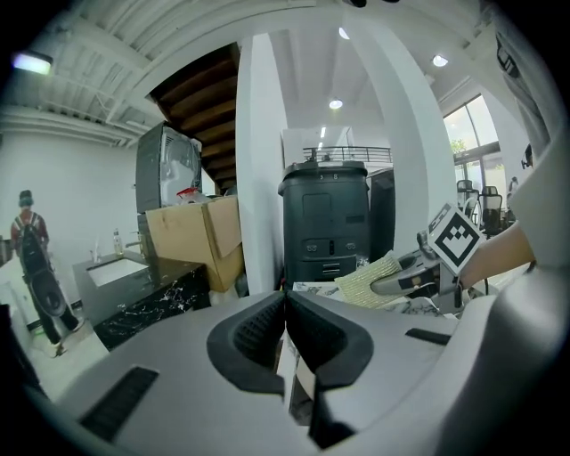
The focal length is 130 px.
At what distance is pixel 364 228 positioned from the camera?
2.506 ft

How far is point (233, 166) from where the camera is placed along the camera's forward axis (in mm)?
2301

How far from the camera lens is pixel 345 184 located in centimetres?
74.0

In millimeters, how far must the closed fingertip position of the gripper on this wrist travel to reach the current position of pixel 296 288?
400

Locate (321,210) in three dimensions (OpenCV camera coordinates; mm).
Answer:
(210, -84, 767)

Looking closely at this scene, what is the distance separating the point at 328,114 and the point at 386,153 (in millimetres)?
3074

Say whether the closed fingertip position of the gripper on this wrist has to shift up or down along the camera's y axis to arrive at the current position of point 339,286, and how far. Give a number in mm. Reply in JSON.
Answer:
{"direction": "down", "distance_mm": 77}

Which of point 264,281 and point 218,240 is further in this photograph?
point 264,281

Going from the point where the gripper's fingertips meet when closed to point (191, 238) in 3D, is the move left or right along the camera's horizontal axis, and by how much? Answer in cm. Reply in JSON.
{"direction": "left", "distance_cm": 44.7}

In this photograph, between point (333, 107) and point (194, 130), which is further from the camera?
point (333, 107)

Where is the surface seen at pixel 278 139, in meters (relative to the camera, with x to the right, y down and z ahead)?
(-0.088, -1.125, 1.591)

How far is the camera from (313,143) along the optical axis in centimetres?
520.7

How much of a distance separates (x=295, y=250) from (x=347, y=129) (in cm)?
590.5

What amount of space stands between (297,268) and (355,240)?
409 mm

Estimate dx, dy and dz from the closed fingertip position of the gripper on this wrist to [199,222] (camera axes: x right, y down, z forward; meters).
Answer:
(-0.383, -0.066, 0.419)

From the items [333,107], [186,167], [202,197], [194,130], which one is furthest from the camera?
[333,107]

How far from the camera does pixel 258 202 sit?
0.809 meters

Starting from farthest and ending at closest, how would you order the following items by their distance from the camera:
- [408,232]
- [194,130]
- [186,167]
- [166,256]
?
[194,130]
[186,167]
[166,256]
[408,232]

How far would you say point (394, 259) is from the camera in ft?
0.657

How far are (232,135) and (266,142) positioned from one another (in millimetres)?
1242

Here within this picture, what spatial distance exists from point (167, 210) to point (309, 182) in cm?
77.9

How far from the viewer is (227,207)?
2.145 ft

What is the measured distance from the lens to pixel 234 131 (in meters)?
1.690

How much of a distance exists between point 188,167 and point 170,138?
36.3 centimetres

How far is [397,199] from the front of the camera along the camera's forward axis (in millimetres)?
609

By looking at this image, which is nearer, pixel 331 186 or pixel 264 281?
pixel 331 186

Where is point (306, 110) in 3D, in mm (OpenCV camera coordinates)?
(836, -4391, 4223)
